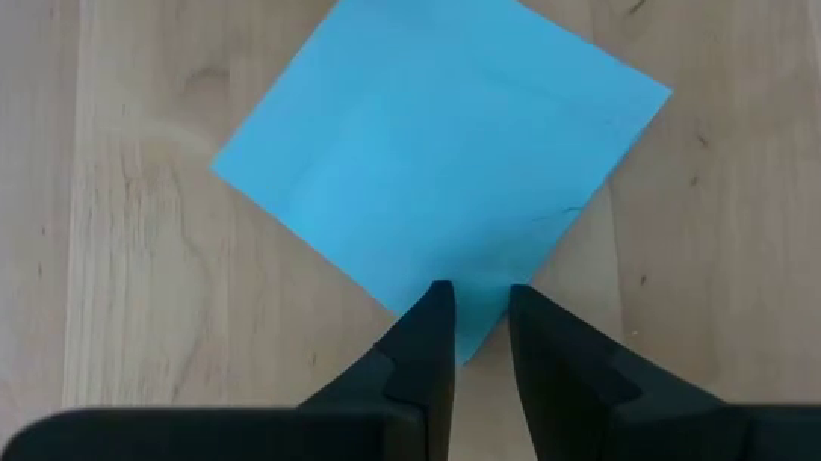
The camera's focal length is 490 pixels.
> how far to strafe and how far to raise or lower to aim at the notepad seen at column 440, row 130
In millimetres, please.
left 10 mm and up 38 mm
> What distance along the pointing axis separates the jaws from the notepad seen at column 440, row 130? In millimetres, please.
9 mm
